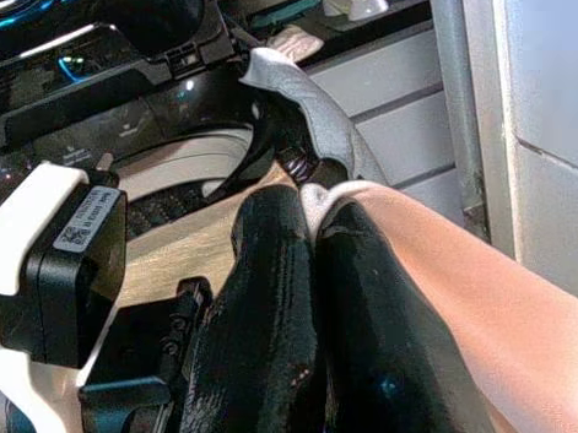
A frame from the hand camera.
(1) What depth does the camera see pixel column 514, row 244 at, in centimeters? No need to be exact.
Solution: 37
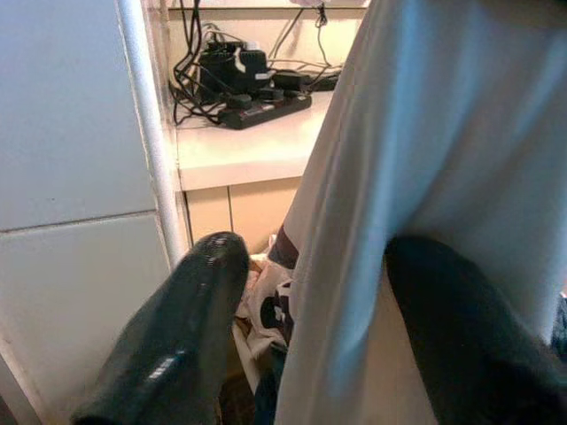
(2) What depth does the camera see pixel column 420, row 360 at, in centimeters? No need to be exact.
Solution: 8
